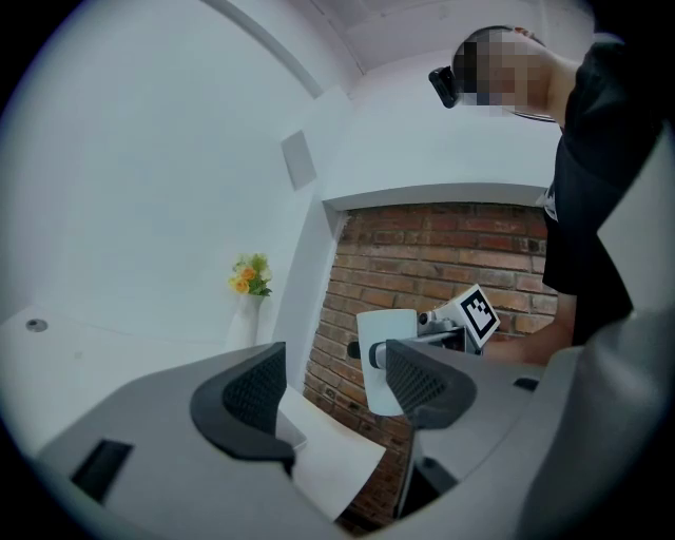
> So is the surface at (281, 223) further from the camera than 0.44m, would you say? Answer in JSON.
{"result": true}
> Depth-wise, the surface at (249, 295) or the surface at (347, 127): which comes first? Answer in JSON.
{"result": "surface at (249, 295)"}
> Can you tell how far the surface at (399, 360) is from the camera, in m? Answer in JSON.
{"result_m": 0.077}
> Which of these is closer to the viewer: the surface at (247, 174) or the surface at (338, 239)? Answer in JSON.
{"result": "surface at (247, 174)"}
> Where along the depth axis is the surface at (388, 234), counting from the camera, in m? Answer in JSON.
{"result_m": 0.580}
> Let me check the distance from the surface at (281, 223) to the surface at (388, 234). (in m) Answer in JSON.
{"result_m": 0.421}
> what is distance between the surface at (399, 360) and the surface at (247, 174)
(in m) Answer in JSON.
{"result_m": 0.649}
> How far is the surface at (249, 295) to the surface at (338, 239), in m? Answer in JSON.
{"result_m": 0.434}
